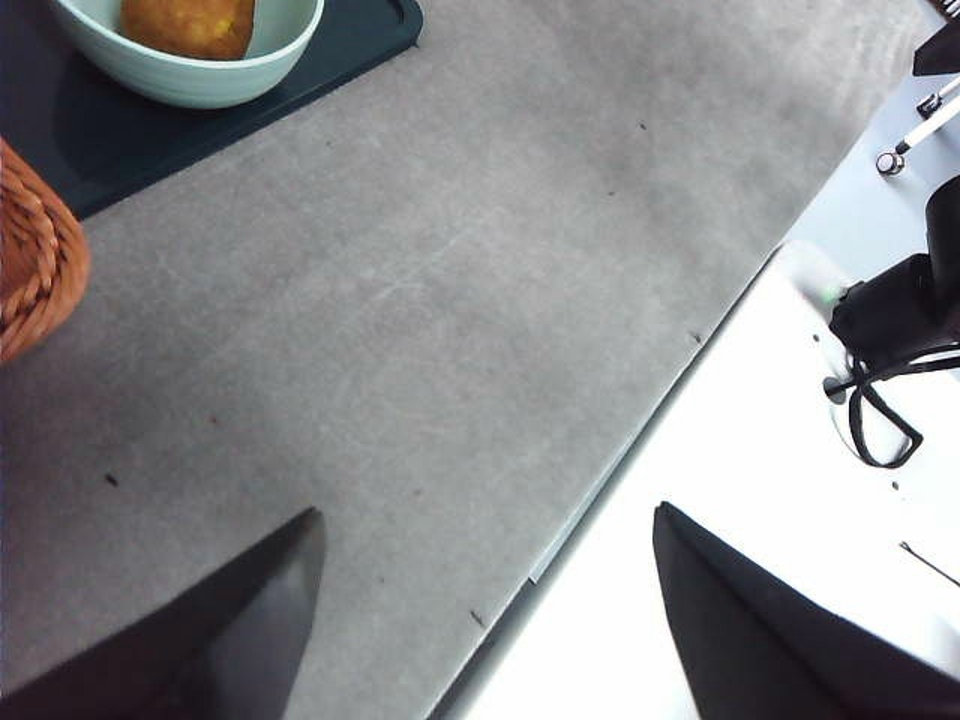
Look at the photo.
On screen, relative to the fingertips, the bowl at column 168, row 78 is higher.
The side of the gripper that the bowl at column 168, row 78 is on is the left.
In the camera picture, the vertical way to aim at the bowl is up.
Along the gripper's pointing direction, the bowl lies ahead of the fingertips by 205 millimeters.
